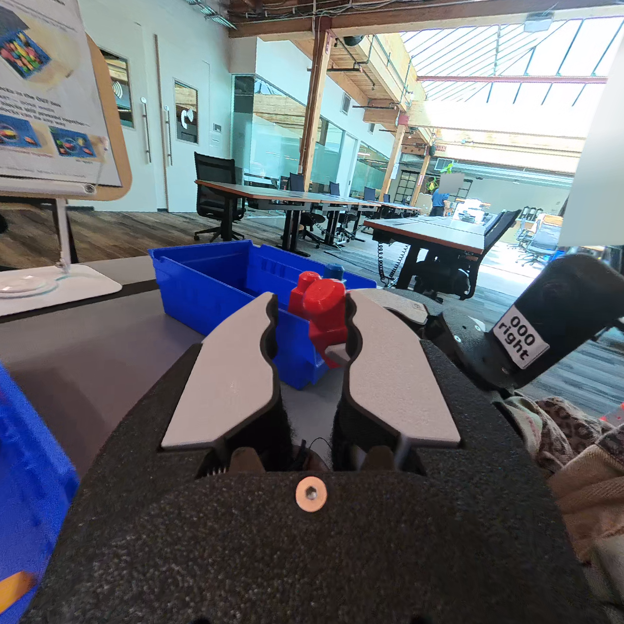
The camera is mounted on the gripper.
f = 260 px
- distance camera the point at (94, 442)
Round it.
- 22 centimetres
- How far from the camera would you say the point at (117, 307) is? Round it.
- 41 centimetres
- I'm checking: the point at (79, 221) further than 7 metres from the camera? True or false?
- false
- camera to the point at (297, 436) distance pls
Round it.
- 26 centimetres
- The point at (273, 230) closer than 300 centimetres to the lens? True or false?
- false
